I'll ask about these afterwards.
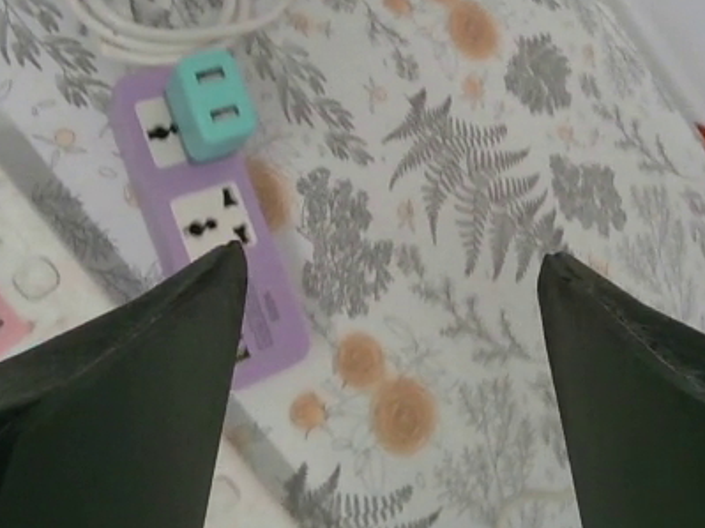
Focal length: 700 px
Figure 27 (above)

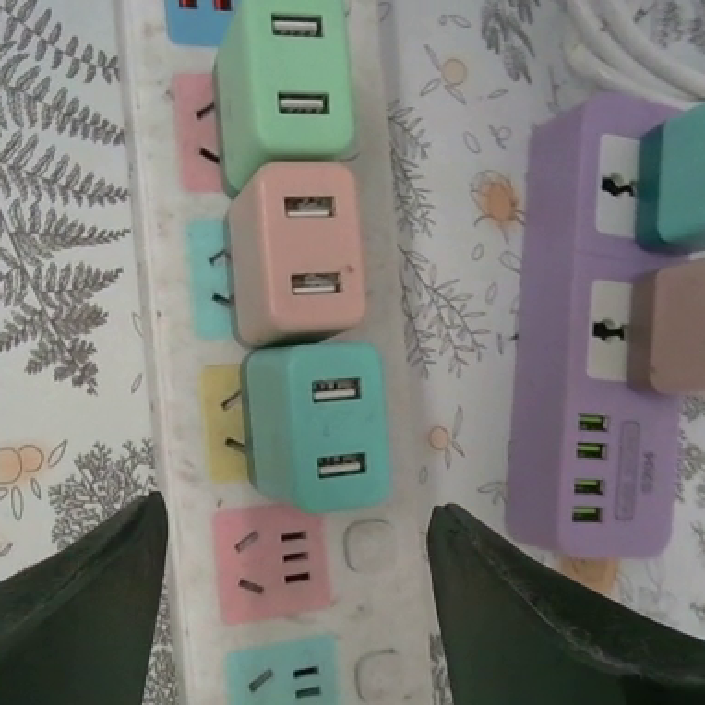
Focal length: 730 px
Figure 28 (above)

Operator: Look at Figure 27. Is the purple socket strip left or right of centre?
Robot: left
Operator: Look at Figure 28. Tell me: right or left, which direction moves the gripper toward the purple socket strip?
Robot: right
